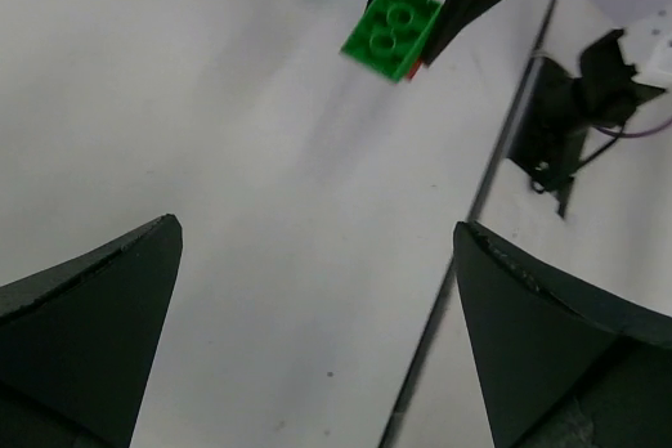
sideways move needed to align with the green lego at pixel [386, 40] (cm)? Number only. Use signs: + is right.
3.0
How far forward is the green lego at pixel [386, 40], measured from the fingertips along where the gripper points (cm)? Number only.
13.2
